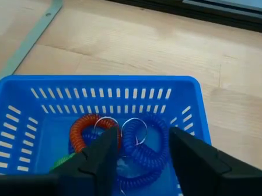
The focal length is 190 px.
**How much left-right adjustment before the fingers are lined up with the blue basket located at 23,124? (in centimeters) Positive means right.**
-9.8

**Along the gripper's forward direction, how far do the fingertips have left to the blue basket located at 23,124? (in centimeters)**
4.6

